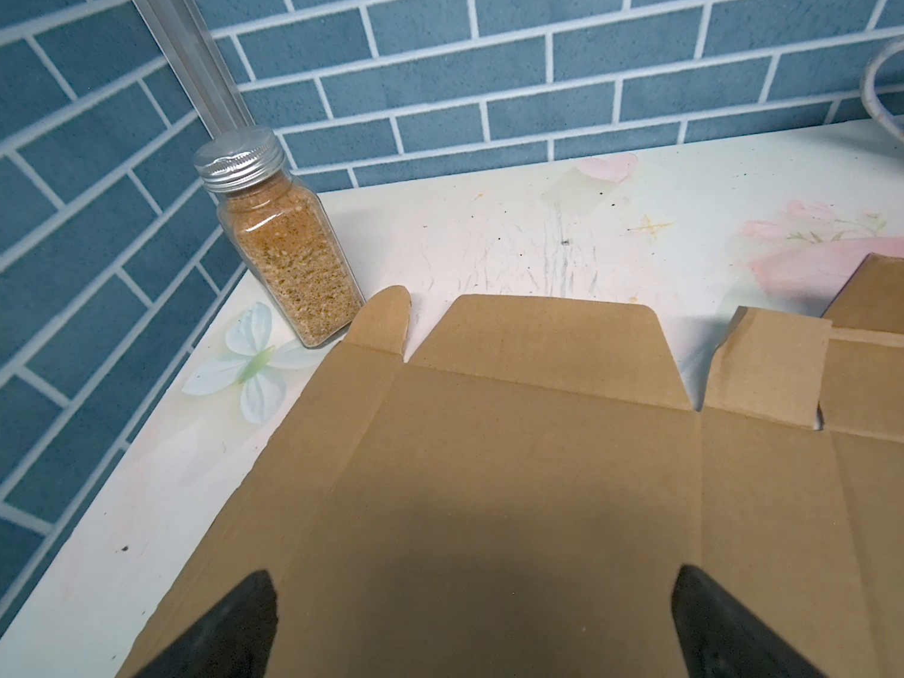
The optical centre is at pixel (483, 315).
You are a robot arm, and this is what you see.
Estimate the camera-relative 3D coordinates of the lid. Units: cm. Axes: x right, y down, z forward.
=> (-11.4, -9.0, 19.9)
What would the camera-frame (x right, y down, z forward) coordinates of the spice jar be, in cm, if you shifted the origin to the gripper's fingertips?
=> (-10.6, -11.9, 12.3)
